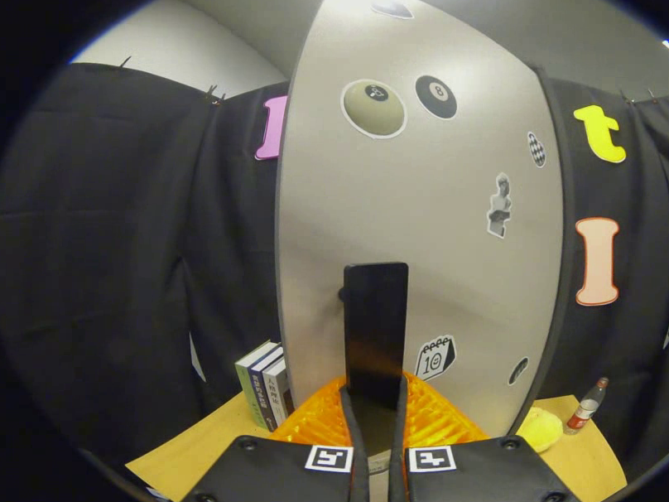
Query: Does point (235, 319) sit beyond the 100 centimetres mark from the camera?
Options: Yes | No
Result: No
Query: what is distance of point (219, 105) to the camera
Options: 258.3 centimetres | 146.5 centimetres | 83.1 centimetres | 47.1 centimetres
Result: 83.1 centimetres
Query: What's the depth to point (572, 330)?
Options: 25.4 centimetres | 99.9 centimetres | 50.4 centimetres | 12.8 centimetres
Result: 50.4 centimetres
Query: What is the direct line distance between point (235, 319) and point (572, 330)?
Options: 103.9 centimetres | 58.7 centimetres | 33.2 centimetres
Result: 103.9 centimetres
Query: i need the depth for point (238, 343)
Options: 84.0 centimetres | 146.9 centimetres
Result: 84.0 centimetres
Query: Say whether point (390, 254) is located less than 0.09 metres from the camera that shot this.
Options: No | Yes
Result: No
